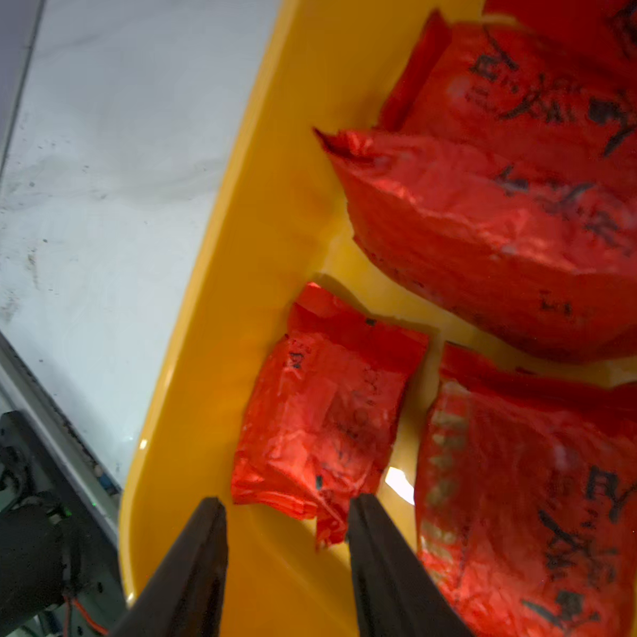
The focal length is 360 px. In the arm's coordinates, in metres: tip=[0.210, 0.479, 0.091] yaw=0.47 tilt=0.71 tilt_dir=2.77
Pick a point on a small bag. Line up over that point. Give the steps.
Small bag: at (327, 420)
Spot straight below the gripper: (341, 465)
Error right in the picture ~ -0.006 m
Error up in the picture ~ 0.014 m
Picture right, in the arm's axes = (cos(yaw), sin(yaw)) = (cos(0.47), sin(0.47)) = (0.892, 0.453)
Picture up, in the arm's axes = (-sin(yaw), cos(yaw)) = (-0.453, 0.892)
Move = error right * picture right + error up * picture up = -0.006 * (0.892, 0.453) + 0.014 * (-0.453, 0.892) = (-0.012, 0.010) m
Target = tip + move = (0.210, 0.479) + (-0.012, 0.010) = (0.198, 0.489) m
Distance to move = sqrt((-0.012)**2 + 0.010**2) = 0.016 m
Lined up already (within 0.02 m)? 0.016 < 0.02, so yes
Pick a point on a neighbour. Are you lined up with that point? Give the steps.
Neighbour: at (541, 496)
Spot straight below the gripper: (341, 465)
Error right in the picture ~ 0.059 m
Error up in the picture ~ 0.004 m
Picture right, in the arm's axes = (cos(yaw), sin(yaw)) = (cos(0.47), sin(0.47)) = (0.892, 0.453)
Picture up, in the arm's axes = (-sin(yaw), cos(yaw)) = (-0.453, 0.892)
Move = error right * picture right + error up * picture up = 0.059 * (0.892, 0.453) + 0.004 * (-0.453, 0.892) = (0.051, 0.030) m
Target = tip + move = (0.210, 0.479) + (0.051, 0.030) = (0.261, 0.509) m
Distance to move = sqrt(0.051**2 + 0.030**2) = 0.059 m
Lined up (within 0.02 m)? 0.059 >= 0.02, so no
